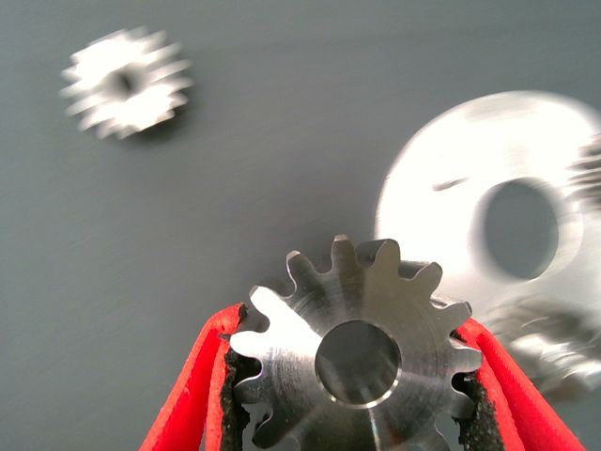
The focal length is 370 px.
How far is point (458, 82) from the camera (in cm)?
18.9
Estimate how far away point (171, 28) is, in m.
0.177
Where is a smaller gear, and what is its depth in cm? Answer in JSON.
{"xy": [126, 83], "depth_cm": 16.6}
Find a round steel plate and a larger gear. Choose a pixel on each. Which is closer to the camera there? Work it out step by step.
Round steel plate: at (442, 188), depth ≈ 18.7 cm
Larger gear: at (362, 353), depth ≈ 7.4 cm
Depths: 7.4 < 18.7
Closer to the camera: larger gear
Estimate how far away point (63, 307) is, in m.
0.173
